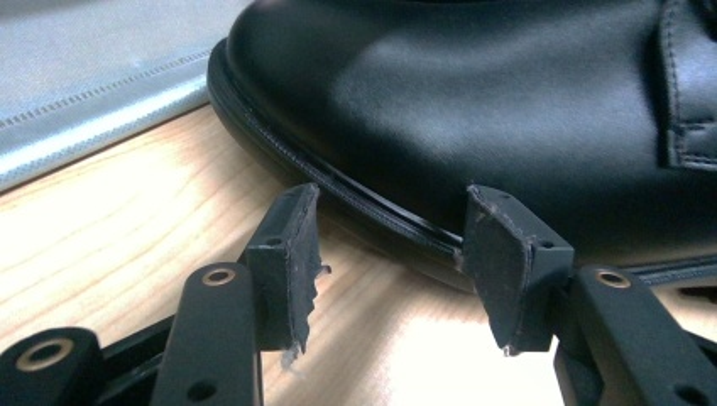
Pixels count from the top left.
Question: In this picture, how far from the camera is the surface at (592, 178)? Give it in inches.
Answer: I'd estimate 4.0 inches.

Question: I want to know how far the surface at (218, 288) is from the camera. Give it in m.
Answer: I'd say 0.065 metres.

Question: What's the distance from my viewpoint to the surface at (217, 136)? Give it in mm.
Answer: Close to 150 millimetres.

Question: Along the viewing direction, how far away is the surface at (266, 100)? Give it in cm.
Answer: Its depth is about 10.6 centimetres.

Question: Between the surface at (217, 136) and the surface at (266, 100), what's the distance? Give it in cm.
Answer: Roughly 5.4 centimetres in a straight line.

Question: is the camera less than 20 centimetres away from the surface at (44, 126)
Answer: yes

